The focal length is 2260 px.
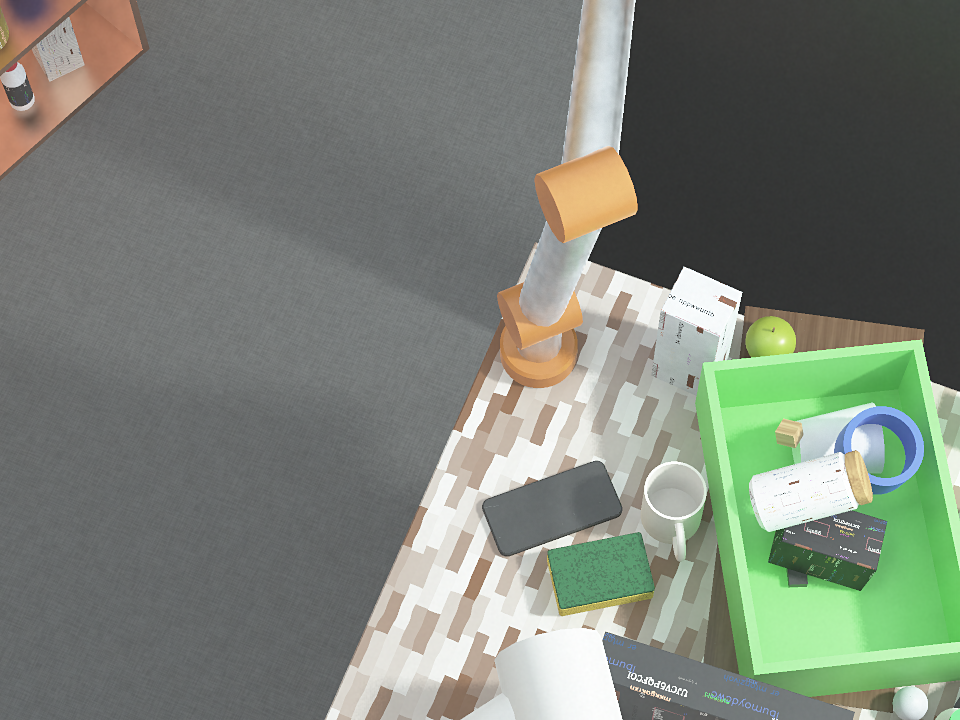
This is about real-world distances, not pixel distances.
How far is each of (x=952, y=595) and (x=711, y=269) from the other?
819 millimetres

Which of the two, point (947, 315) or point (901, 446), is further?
point (947, 315)

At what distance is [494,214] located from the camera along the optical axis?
12.818 feet

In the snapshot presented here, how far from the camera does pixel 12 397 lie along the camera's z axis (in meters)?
3.776

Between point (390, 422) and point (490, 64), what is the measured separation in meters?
0.709

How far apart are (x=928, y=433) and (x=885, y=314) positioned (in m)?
0.587

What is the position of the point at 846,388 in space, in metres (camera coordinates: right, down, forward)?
(0.444, 0.035, 2.745)

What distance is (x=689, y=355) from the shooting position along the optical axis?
267.8cm

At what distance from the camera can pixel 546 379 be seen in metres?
2.750

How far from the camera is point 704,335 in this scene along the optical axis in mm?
2612

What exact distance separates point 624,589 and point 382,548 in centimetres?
107.6

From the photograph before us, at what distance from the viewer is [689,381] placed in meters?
2.742

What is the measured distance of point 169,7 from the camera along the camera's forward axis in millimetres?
4088

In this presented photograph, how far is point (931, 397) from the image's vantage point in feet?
8.642

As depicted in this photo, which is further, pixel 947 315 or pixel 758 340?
pixel 947 315

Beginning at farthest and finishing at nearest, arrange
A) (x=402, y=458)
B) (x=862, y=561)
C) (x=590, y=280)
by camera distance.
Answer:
(x=402, y=458)
(x=590, y=280)
(x=862, y=561)

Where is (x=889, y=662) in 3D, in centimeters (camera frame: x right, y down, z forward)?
(45.5, 33.6, 251.5)
